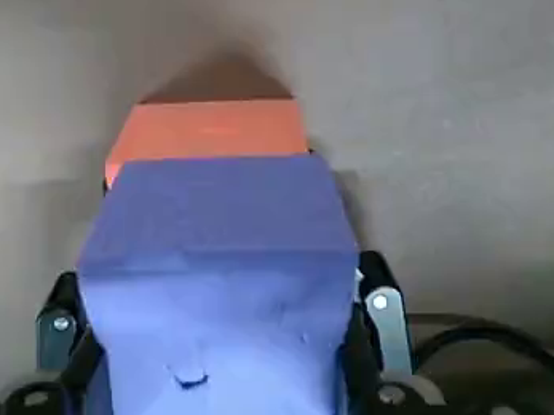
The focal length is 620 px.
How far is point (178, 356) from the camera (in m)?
0.13
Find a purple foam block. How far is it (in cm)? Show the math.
Pixel: (217, 265)
Edges: (92, 323), (348, 314)
Span in the image = √((348 - 92)² + (323 - 314)²) = 256 px
True span ≈ 5.4 cm
Distance from the camera = focal length × true span / span in the image = 620 × 5.4 / 256 = 13.1 cm
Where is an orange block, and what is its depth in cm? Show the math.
Pixel: (221, 128)
Edges: (114, 146), (299, 115)
Span in the image = √((299 - 114)² + (146 - 115)²) = 188 px
True span ≈ 6.7 cm
Distance from the camera = focal length × true span / span in the image = 620 × 6.7 / 188 = 22.1 cm
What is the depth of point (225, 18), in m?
0.23
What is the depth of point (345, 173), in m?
0.25
